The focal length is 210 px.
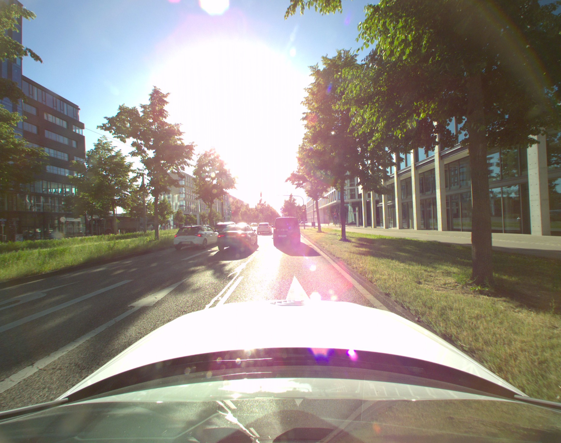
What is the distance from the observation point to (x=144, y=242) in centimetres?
1217

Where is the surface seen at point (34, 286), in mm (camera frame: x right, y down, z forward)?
(-6853, 1804, 5767)

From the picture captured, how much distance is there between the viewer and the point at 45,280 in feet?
20.8

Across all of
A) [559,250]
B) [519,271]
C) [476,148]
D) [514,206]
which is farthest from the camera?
[514,206]

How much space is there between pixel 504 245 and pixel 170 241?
59.1 ft

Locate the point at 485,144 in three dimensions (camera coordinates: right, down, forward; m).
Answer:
(3.86, -1.43, 4.04)

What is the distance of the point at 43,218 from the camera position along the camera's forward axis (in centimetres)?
3901

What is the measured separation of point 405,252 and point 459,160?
59.5ft

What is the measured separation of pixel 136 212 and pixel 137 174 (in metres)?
37.0

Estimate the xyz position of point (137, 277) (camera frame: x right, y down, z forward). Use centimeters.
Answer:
(-445, 171, 634)

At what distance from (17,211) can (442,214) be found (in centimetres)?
6172

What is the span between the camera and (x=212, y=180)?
22.9m

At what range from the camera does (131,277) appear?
6.38 metres

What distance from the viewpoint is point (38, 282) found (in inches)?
244

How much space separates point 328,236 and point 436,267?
11798 millimetres

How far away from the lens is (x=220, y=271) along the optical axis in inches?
268

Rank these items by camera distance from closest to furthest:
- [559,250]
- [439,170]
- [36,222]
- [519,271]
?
[519,271] < [559,250] < [439,170] < [36,222]

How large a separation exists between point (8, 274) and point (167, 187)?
9.81 metres

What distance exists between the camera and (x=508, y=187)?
15.5 meters

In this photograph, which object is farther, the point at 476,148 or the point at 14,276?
the point at 14,276

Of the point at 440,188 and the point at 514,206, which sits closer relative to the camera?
the point at 514,206

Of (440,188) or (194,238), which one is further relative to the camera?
(440,188)

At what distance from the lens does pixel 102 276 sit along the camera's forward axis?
662 centimetres
